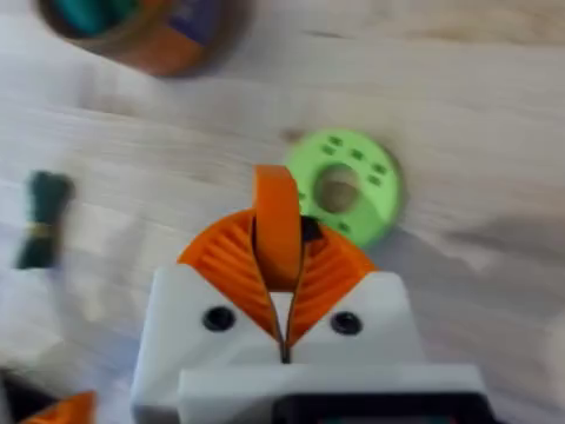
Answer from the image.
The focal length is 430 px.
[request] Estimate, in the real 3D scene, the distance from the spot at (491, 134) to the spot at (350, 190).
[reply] 10.4 centimetres.
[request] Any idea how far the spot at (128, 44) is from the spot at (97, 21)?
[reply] 2.8 centimetres.
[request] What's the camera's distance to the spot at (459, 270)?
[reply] 29.9 centimetres.
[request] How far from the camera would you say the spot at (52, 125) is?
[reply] 44.6 centimetres.
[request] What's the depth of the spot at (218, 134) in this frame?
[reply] 37.4 centimetres.
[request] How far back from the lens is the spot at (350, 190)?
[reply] 32.7 centimetres.
